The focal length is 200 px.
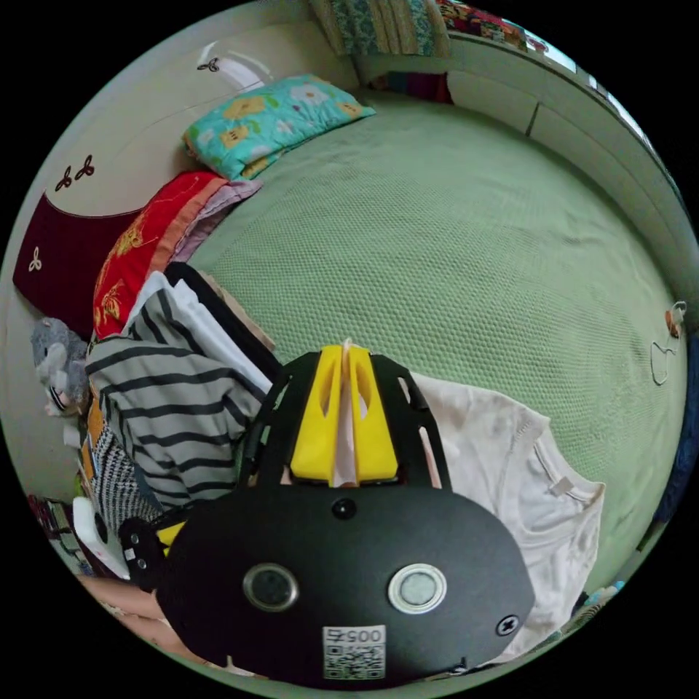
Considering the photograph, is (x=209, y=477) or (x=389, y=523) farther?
(x=209, y=477)

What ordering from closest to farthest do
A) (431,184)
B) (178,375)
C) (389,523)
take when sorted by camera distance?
(389,523) < (178,375) < (431,184)

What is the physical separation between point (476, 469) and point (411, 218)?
306 mm

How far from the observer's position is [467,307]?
19.0cm

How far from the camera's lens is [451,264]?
205 millimetres

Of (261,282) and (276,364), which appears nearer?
(276,364)

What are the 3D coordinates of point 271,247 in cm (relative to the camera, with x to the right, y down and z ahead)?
(-12.1, -15.9, 26.5)

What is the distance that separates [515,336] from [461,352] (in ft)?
0.227

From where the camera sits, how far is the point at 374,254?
0.225 metres

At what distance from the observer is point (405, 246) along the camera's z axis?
8.70 inches

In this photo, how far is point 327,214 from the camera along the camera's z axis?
0.262 meters

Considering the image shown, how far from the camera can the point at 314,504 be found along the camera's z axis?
4.5 cm

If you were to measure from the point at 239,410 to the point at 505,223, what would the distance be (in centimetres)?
41.8

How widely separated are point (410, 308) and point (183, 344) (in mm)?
248

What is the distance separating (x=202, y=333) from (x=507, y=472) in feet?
1.140

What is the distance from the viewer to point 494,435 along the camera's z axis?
15.6cm

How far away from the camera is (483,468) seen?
151 millimetres

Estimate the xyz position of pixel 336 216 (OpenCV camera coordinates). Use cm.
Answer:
(-2.4, -20.2, 25.7)

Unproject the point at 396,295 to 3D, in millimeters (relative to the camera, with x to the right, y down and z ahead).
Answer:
(47, -62, 207)

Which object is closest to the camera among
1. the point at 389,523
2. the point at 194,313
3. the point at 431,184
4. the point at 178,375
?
the point at 389,523

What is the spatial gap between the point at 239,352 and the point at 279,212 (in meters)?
0.257

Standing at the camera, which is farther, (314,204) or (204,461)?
(314,204)

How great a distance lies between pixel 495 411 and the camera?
161mm
